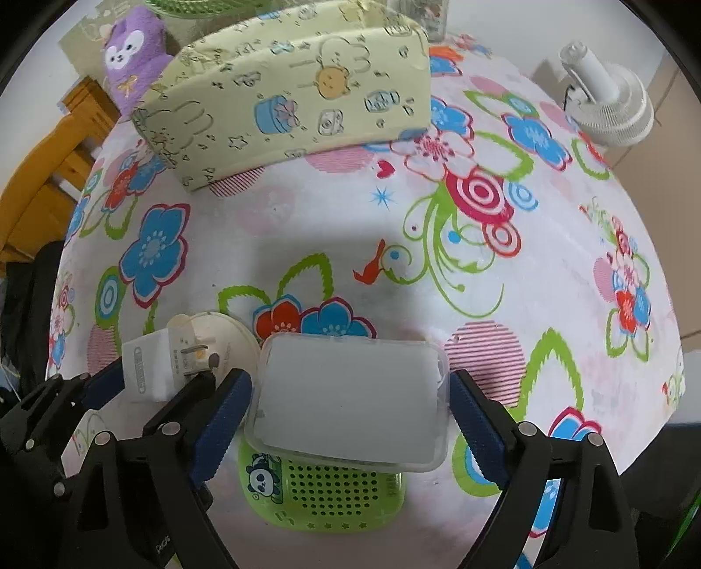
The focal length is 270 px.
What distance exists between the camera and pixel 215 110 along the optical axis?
123 mm

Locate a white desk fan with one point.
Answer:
[609,109]

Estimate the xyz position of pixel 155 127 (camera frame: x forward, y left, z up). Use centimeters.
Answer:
(11.6, 12.8, 11.5)

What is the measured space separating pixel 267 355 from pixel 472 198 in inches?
6.53

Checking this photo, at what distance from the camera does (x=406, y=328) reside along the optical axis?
146 mm

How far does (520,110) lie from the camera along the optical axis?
0.20 meters

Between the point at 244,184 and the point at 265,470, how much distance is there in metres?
0.20

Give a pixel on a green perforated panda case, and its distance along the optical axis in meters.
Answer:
(324,494), 0.115 meters

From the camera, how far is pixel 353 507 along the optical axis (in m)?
0.11

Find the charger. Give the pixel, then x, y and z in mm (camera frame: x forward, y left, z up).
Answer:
(148, 372), at (113, 108, -40)

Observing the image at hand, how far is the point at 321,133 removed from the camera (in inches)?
6.47

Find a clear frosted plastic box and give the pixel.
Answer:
(350,402)

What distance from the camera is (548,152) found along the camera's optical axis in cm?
18.0

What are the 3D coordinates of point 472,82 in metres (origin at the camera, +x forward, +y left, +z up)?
(0.217, -0.149, 0.259)

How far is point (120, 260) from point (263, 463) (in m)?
0.21

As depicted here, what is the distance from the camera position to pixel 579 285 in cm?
14.3

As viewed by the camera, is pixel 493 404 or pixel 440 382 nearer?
pixel 493 404

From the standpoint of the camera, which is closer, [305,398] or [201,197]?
[305,398]

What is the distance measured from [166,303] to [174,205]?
0.09 metres

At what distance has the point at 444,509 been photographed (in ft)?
0.37

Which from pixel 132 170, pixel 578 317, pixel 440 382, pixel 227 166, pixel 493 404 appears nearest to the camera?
pixel 493 404
